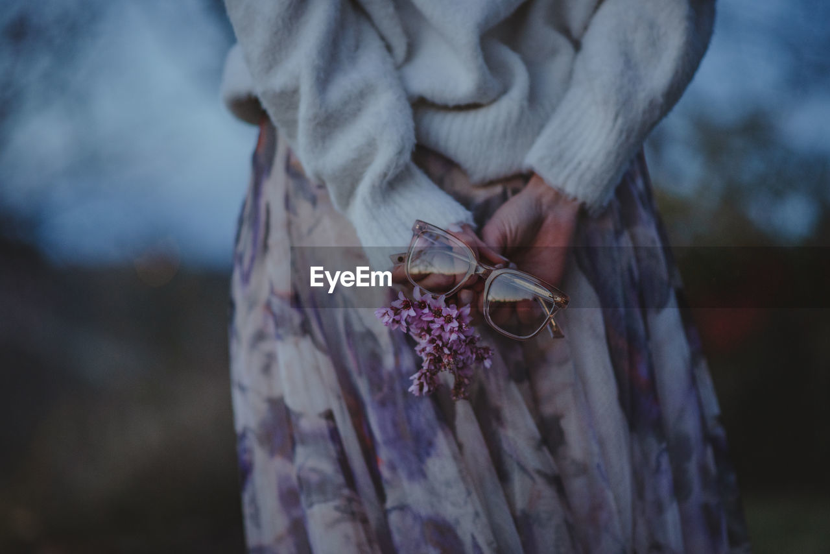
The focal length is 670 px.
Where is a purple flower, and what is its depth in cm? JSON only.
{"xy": [438, 340], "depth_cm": 49.7}
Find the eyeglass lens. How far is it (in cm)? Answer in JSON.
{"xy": [517, 305], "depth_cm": 52.3}
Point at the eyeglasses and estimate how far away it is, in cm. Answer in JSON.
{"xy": [501, 283], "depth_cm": 51.4}
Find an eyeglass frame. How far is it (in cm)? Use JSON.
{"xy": [489, 279], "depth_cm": 51.5}
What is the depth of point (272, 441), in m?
0.642
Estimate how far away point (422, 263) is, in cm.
51.8
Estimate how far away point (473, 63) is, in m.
0.562
